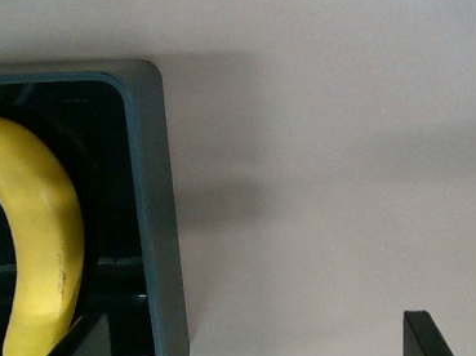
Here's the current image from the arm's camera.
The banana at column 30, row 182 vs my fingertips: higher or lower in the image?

Higher

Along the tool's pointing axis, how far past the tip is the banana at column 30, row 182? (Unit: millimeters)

Approximately 115 millimeters

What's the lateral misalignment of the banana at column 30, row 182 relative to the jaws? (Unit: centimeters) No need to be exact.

Left by 13 centimeters

